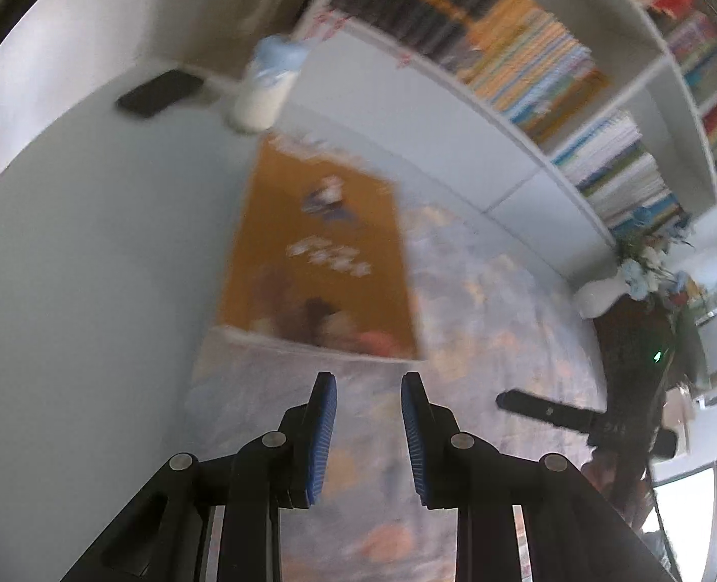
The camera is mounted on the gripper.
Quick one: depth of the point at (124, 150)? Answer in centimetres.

~26.3 cm

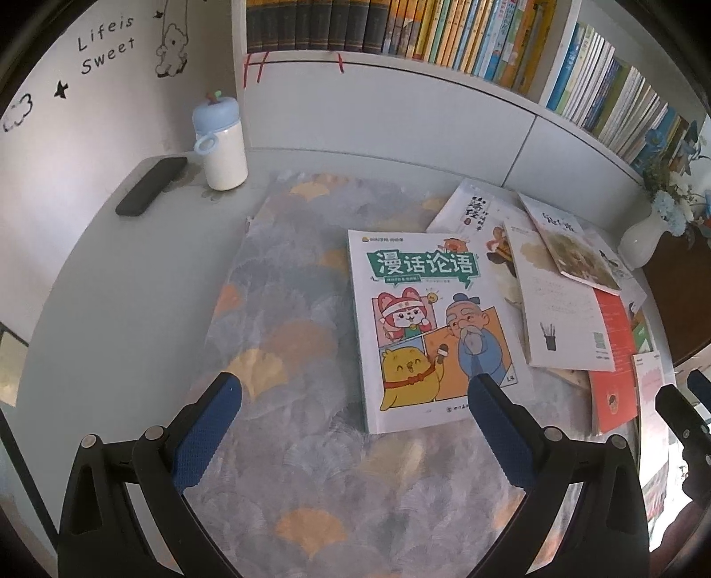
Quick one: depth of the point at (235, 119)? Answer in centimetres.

~28.5 cm

